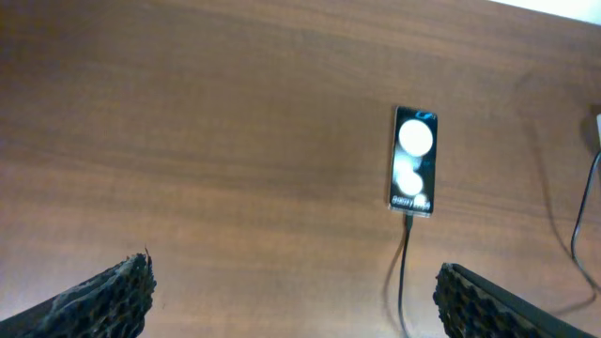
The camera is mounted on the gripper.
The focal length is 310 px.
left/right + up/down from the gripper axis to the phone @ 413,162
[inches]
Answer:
6.8 in to the right and 4.9 in down
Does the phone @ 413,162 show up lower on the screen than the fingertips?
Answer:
no
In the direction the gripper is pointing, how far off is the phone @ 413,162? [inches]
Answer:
13.9 in
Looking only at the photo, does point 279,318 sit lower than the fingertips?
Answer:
yes
